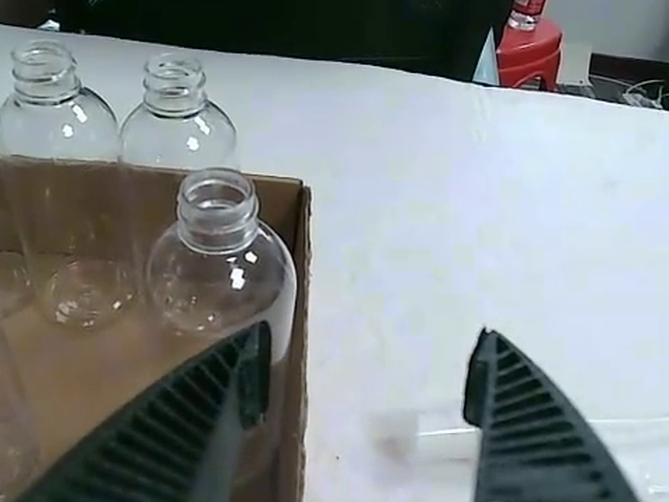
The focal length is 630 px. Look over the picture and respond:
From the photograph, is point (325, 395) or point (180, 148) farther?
point (325, 395)

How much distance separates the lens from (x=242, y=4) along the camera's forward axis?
1.871ft

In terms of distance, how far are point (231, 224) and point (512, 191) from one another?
0.807 feet

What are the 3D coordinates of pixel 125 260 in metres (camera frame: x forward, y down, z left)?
(0.255, 0.004, 0.085)

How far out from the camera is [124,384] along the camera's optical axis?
23.6 cm

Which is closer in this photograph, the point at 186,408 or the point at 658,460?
the point at 186,408

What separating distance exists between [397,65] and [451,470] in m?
0.48

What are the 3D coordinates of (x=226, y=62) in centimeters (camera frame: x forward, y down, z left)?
(42.4, -12.7, 7.3)

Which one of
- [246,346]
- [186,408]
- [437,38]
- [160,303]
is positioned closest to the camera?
[186,408]

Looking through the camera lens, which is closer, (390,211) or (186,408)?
(186,408)

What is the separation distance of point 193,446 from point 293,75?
359 mm

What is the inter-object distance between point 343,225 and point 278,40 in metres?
0.35

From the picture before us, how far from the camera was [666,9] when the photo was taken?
6.445 feet

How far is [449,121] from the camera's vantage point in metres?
0.40

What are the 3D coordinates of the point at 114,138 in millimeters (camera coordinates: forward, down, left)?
(207, -37, 73)

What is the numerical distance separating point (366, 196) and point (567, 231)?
10.6 centimetres

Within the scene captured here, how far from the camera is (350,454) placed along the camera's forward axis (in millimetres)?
227

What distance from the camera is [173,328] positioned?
0.16m

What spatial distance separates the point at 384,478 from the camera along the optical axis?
0.730 feet

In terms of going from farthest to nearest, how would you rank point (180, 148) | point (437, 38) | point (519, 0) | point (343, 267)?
1. point (519, 0)
2. point (437, 38)
3. point (343, 267)
4. point (180, 148)

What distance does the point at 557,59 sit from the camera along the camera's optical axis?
1.40 meters

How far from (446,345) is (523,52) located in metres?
1.19

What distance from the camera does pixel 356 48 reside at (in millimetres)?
614
